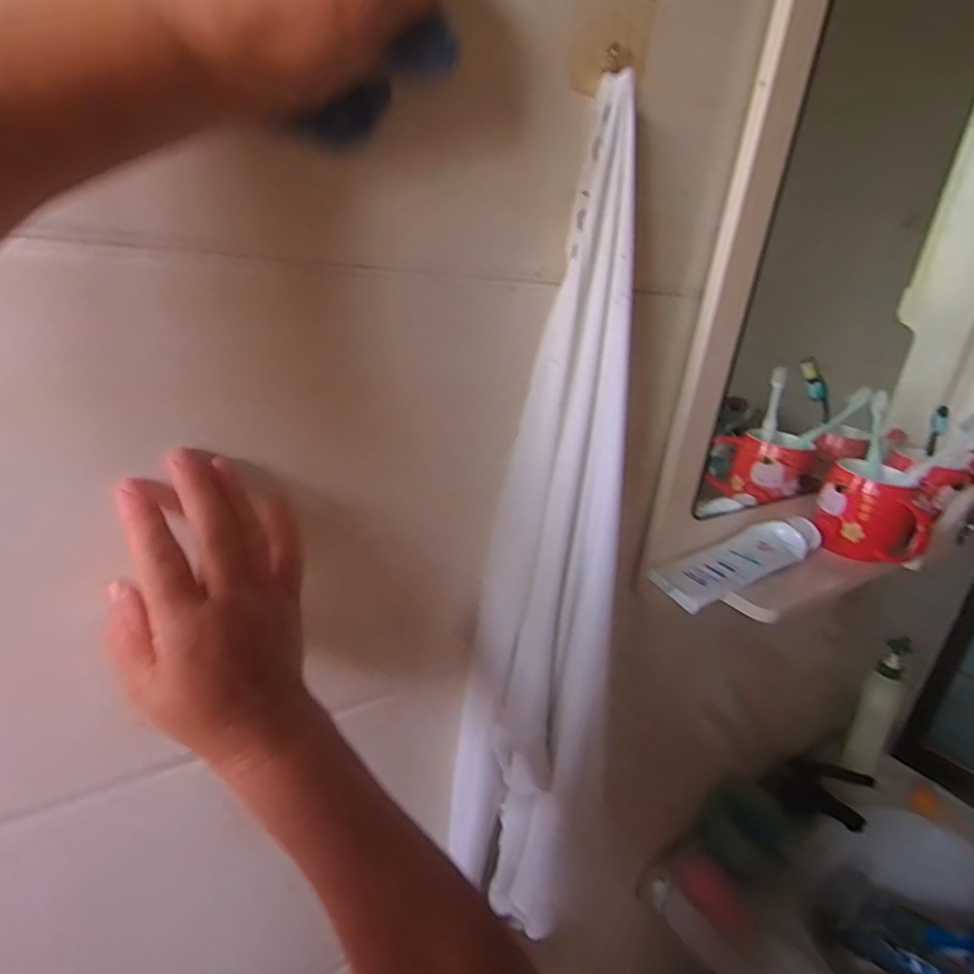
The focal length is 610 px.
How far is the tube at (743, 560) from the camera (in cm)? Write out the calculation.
Edge pixels: (665, 594), (815, 527)
Real span ≈ 15.8 cm
Span in the image = √((815 - 665)² + (594 - 527)²) = 164 px
Depth = focal length × real span / span in the image = 610 × 15.8 / 164 = 58.8 cm
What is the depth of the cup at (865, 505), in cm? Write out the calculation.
Edge pixels: (811, 518), (933, 517)
Real span ≈ 12.8 cm
Span in the image = √((933 - 811)² + (518 - 517)²) = 122 px
Depth = focal length × real span / span in the image = 610 × 12.8 / 122 = 64.0 cm
